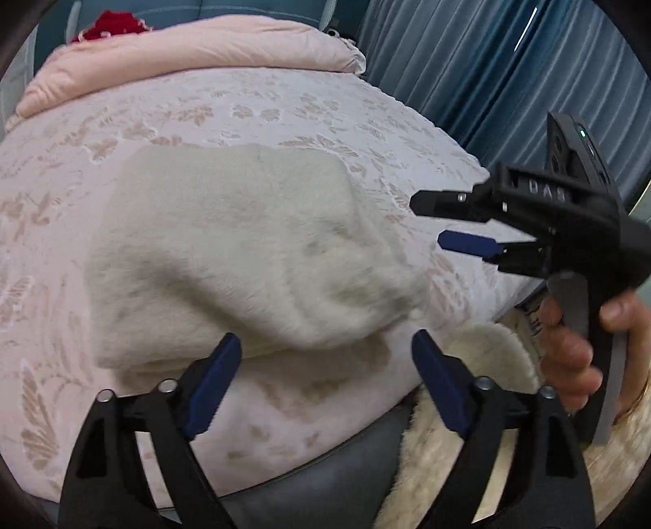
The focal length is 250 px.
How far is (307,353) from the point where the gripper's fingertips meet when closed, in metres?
0.074

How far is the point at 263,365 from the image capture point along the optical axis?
0.176 meters

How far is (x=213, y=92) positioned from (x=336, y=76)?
0.834 metres

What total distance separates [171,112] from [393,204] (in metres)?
0.479

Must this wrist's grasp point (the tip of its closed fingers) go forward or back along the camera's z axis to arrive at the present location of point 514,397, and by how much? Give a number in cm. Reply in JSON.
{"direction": "back", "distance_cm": 7.2}

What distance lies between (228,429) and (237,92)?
71.2cm

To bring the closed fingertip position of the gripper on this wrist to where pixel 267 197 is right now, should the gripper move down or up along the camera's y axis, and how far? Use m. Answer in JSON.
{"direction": "up", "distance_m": 0.084}

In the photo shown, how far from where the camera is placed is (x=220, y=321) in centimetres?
13.5

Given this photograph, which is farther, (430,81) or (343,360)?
(430,81)

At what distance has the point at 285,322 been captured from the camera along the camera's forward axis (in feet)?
0.466

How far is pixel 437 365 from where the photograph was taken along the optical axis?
8.4cm

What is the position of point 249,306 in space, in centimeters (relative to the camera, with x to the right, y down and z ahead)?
(-4.2, 2.4, 13.4)

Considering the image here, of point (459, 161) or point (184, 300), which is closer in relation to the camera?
point (184, 300)

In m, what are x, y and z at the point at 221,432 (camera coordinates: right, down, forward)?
(-0.073, 0.119, 0.136)

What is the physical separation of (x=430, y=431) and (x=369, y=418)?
6.1 cm

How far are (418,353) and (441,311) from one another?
0.597ft

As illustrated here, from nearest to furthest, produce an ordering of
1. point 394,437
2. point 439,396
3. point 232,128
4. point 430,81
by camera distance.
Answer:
1. point 439,396
2. point 394,437
3. point 232,128
4. point 430,81

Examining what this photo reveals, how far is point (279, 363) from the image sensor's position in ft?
0.594

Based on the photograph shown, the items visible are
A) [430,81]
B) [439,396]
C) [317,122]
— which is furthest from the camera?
[430,81]

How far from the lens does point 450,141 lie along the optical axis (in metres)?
0.791

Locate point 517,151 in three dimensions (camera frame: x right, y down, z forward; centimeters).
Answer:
(103.7, -60.4, 94.4)

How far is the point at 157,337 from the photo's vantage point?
11.3 centimetres

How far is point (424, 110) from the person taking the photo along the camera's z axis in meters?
1.313

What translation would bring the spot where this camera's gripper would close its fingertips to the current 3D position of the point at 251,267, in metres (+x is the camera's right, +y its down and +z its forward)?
(-0.043, -0.033, 0.012)

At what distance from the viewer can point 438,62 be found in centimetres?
108.9

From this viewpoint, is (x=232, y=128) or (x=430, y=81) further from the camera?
(x=430, y=81)

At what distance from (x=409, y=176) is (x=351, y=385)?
41.2 centimetres
